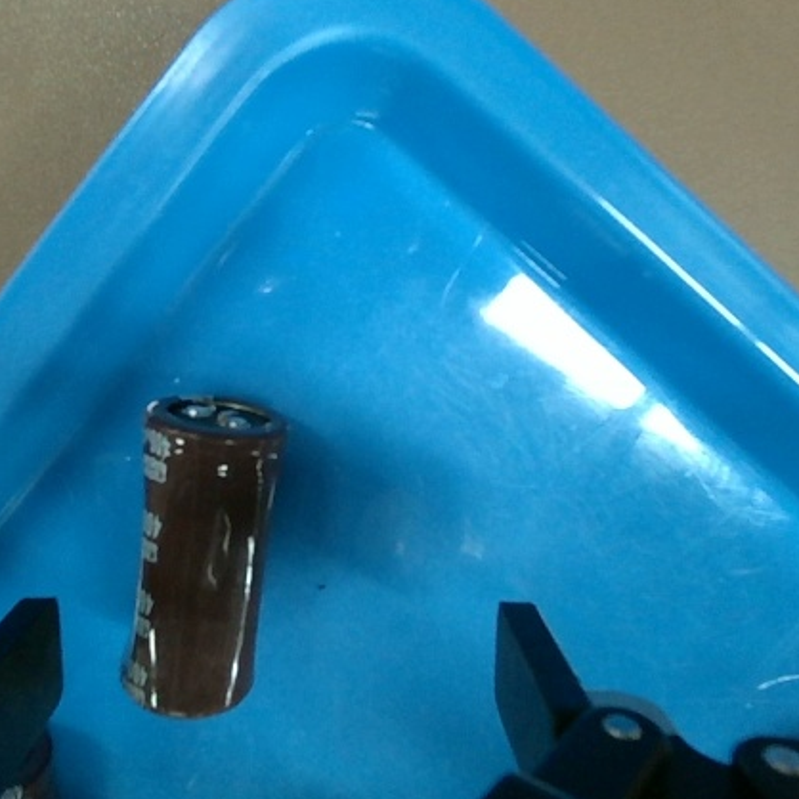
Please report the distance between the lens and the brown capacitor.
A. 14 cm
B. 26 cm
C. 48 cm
A.
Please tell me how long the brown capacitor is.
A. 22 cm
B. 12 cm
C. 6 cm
C.
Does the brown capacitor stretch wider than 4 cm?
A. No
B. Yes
A.
